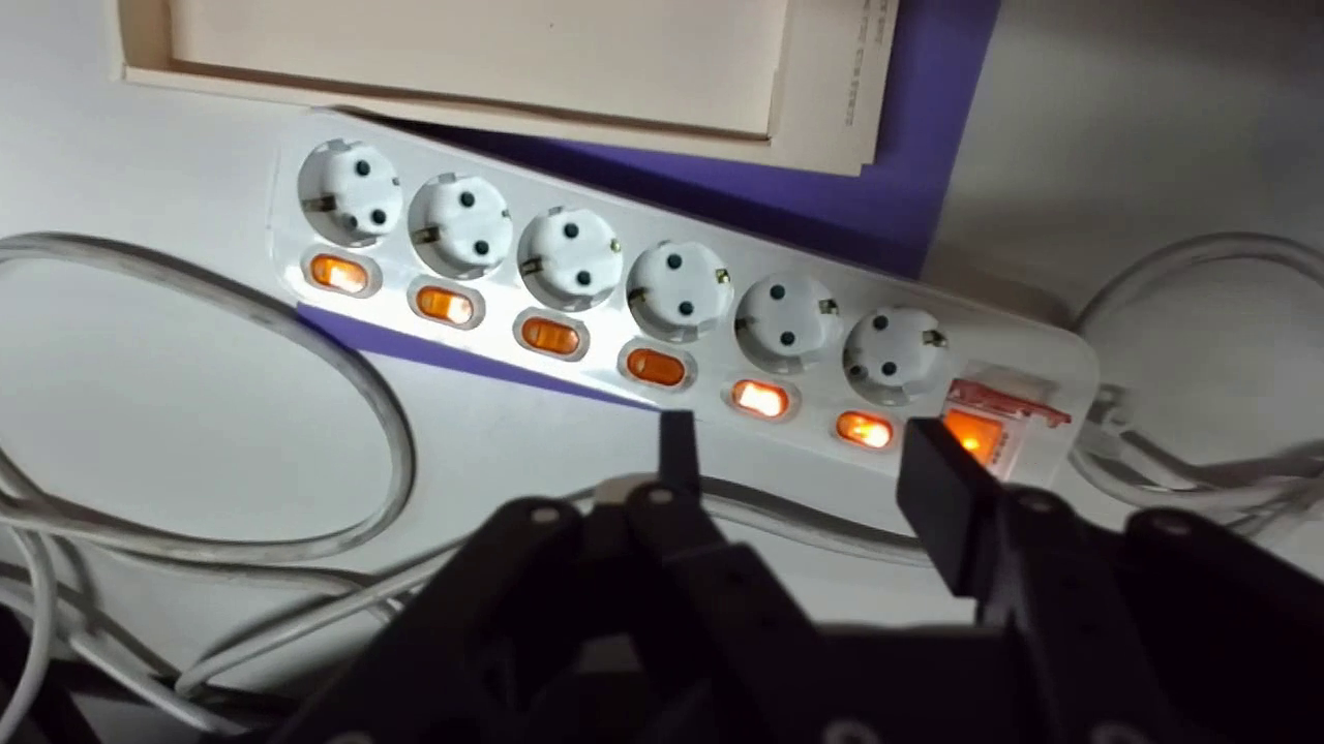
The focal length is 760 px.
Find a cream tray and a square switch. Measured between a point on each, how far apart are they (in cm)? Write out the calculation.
Cream tray: pixel (823, 104), depth ~ 27.3 cm
Square switch: pixel (978, 430), depth ~ 28.9 cm
Gap in the image plane ~ 13.4 cm
Depth gap = 28.9 - 27.3 = 1.6 cm
Straight-line distance = sqrt(gap in the image plane**2 + depth gap**2) = sqrt(13.4**2 + 1.6**2) = 13.5 cm
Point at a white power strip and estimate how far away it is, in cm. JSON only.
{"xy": [711, 355], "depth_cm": 28.7}
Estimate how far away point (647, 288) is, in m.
0.296
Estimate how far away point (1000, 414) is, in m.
0.286
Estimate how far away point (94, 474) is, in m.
0.359
